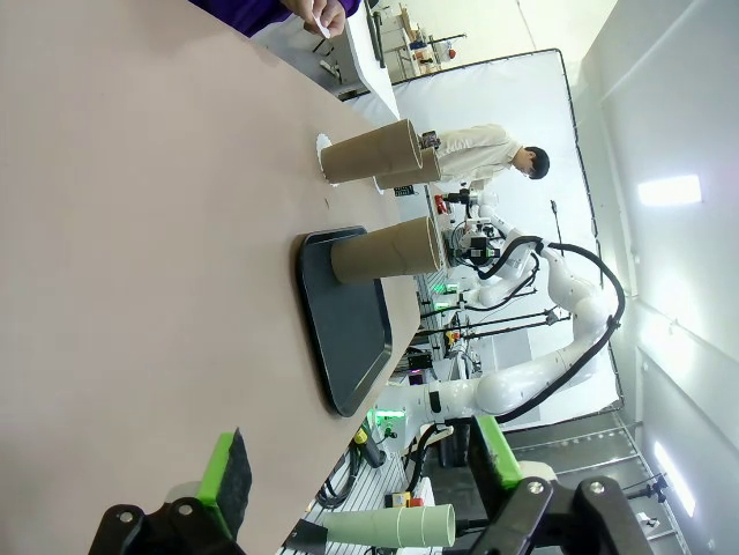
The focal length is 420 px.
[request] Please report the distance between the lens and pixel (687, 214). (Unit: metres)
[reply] Looks like 2.43 m.
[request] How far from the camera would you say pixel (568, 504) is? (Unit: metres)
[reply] It's about 0.09 m away.
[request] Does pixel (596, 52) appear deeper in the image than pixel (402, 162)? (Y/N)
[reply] Y
